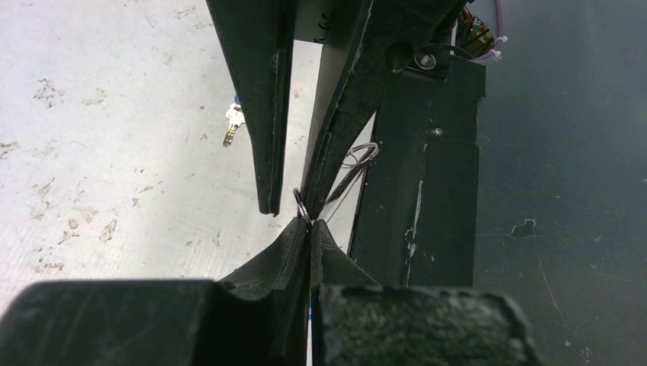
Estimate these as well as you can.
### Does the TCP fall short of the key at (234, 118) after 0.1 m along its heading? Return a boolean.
true

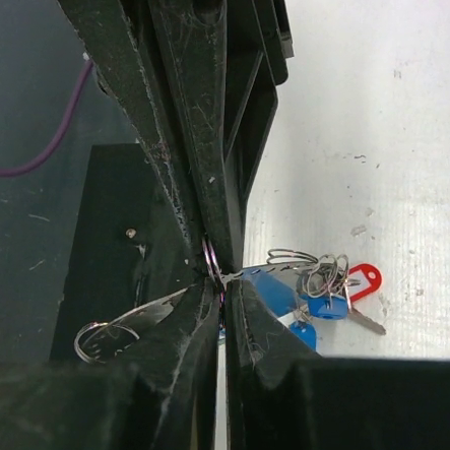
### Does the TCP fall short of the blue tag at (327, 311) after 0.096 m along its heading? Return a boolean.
false

